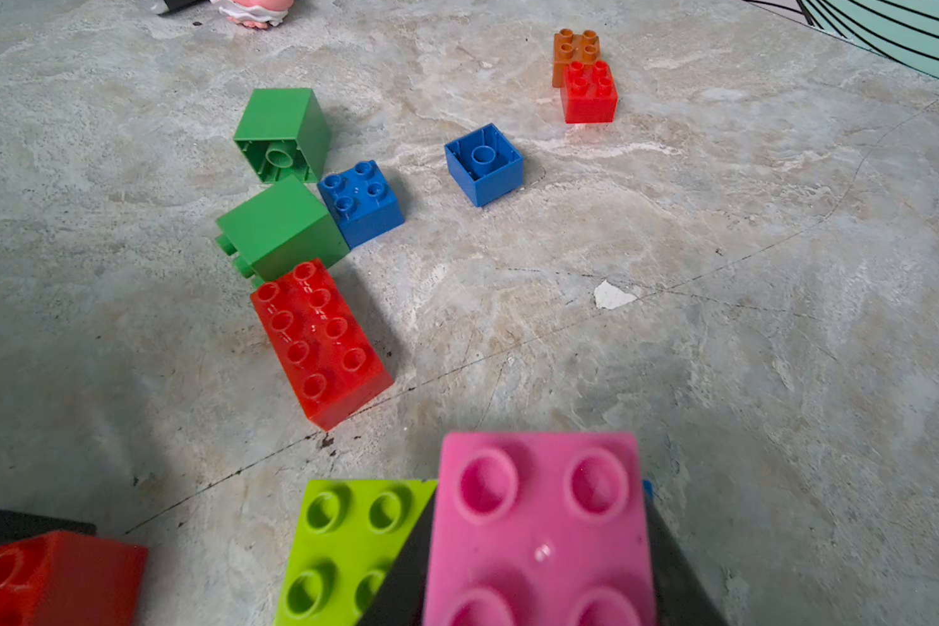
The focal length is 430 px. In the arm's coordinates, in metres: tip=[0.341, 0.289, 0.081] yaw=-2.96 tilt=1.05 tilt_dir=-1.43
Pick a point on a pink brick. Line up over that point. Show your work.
Pink brick: pixel (542, 537)
Where the gripper would land: (532, 497)
Offset right in the image ≈ 0.000 m
Offset up in the image ≈ -0.008 m
Image right, in the arm's axes = (cos(yaw), sin(yaw)) = (cos(-2.96), sin(-2.96)) = (-0.984, -0.181)
Image up, in the arm's axes = (-sin(yaw), cos(yaw)) = (0.181, -0.984)
Move = offset right × image right + offset up × image up = 0.000 × (-0.984, -0.181) + (-0.008) × (0.181, -0.984) = (-0.001, 0.008) m
Target = tip + move = (0.341, 0.289) + (-0.001, 0.008) = (0.340, 0.297) m
Distance to move = √((-0.001)² + 0.008²) = 0.008 m
Lined up before the move (within 0.02 m)? 0.008 < 0.02, so yes
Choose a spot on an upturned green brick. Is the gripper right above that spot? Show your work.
Upturned green brick: pixel (282, 133)
Where the gripper would land: (532, 497)
Offset right in the image ≈ -0.130 m
Offset up in the image ≈ 0.165 m
Image right, in the arm's axes = (cos(yaw), sin(yaw)) = (cos(-2.96), sin(-2.96)) = (-0.984, -0.181)
Image up, in the arm's axes = (-sin(yaw), cos(yaw)) = (0.181, -0.984)
Move = offset right × image right + offset up × image up = -0.130 × (-0.984, -0.181) + 0.165 × (0.181, -0.984) = (0.158, -0.139) m
Target = tip + move = (0.341, 0.289) + (0.158, -0.139) = (0.499, 0.150) m
Distance to move = √(0.158² + (-0.139)²) = 0.210 m
Lined up (within 0.02 m)? 0.210 ≥ 0.02, so no
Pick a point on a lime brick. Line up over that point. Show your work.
Lime brick: pixel (345, 549)
Where the gripper would land: (532, 497)
Offset right in the image ≈ -0.046 m
Offset up in the image ≈ -0.009 m
Image right, in the arm's axes = (cos(yaw), sin(yaw)) = (cos(-2.96), sin(-2.96)) = (-0.984, -0.181)
Image up, in the arm's axes = (-sin(yaw), cos(yaw)) = (0.181, -0.984)
Move = offset right × image right + offset up × image up = -0.046 × (-0.984, -0.181) + (-0.009) × (0.181, -0.984) = (0.044, 0.017) m
Target = tip + move = (0.341, 0.289) + (0.044, 0.017) = (0.385, 0.306) m
Distance to move = √(0.044² + 0.017²) = 0.047 m
Lined up before the move (within 0.02 m)? 0.047 ≥ 0.02, so no
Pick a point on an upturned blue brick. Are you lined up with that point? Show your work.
Upturned blue brick: pixel (484, 163)
Where the gripper would land: (532, 497)
Offset right in the image ≈ -0.022 m
Offset up in the image ≈ 0.160 m
Image right, in the arm's axes = (cos(yaw), sin(yaw)) = (cos(-2.96), sin(-2.96)) = (-0.984, -0.181)
Image up, in the arm's axes = (-sin(yaw), cos(yaw)) = (0.181, -0.984)
Move = offset right × image right + offset up × image up = -0.022 × (-0.984, -0.181) + 0.160 × (0.181, -0.984) = (0.051, -0.153) m
Target = tip + move = (0.341, 0.289) + (0.051, -0.153) = (0.392, 0.136) m
Distance to move = √(0.051² + (-0.153)²) = 0.161 m
Lined up (within 0.02 m)? 0.161 ≥ 0.02, so no
